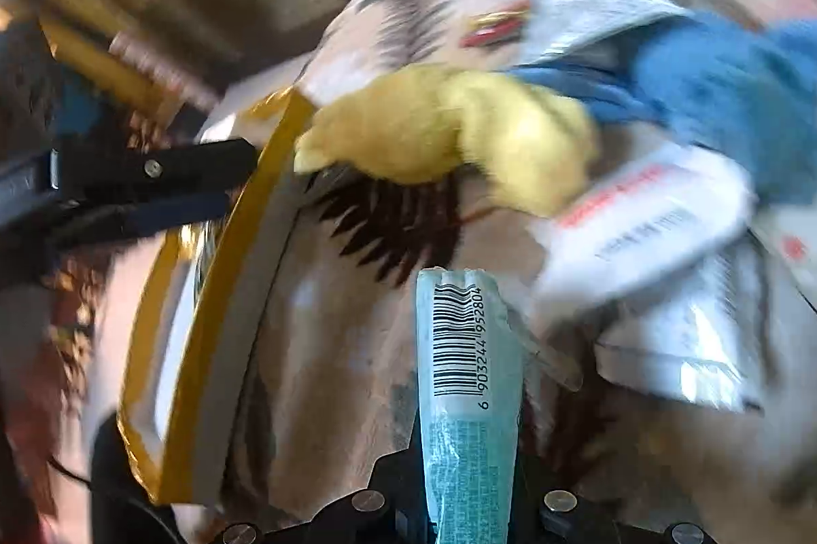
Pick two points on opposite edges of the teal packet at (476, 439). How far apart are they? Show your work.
Physical size ≈ 2.0 cm
Edge pixels: (420, 440), (518, 439)
Apparent size = √((518 − 420)² + (440 − 439)²) = 98 px
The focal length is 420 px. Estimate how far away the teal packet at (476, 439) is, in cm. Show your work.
Distance = focal length × physical size / apparent size = 420 × 2.0 / 98 = 8.6 cm
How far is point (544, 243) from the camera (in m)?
0.162
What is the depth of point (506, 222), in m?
0.173
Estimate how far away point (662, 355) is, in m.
0.113
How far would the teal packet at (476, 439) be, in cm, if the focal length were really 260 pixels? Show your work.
Distance = focal length × physical size / apparent size = 260 × 2.0 / 98 = 5.3 cm
